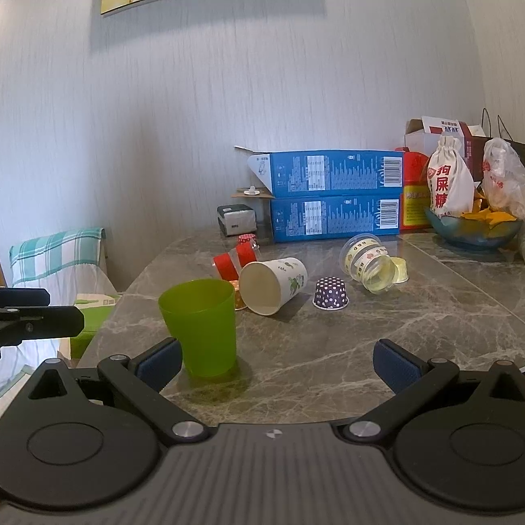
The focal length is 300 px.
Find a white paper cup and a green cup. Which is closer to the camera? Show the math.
White paper cup: pixel (267, 285), depth ≈ 38.7 cm
Green cup: pixel (202, 298), depth ≈ 31.2 cm
Depths: 31.2 < 38.7
Answer: green cup
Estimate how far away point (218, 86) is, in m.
0.794
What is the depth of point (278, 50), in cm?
76.1
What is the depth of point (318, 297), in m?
0.409
